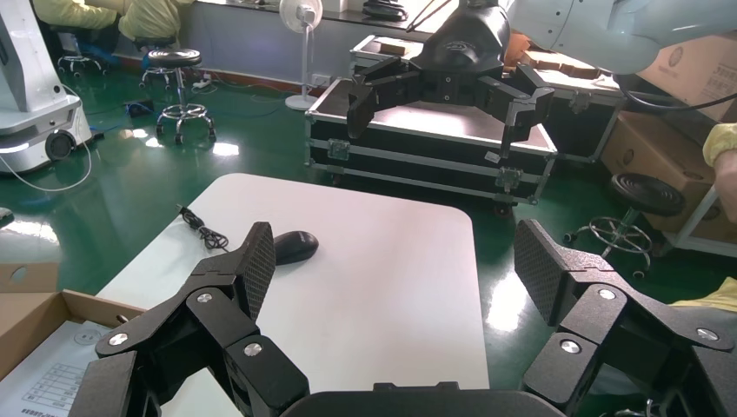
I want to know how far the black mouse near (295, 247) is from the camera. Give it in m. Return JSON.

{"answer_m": 0.64}

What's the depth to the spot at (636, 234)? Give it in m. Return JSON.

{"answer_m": 2.03}

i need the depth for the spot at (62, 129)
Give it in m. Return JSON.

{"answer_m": 2.14}

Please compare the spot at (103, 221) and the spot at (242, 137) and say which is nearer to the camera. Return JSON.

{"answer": "spot at (103, 221)"}

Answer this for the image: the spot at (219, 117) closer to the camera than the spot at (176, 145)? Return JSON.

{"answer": false}

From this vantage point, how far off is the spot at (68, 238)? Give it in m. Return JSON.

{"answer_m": 1.70}

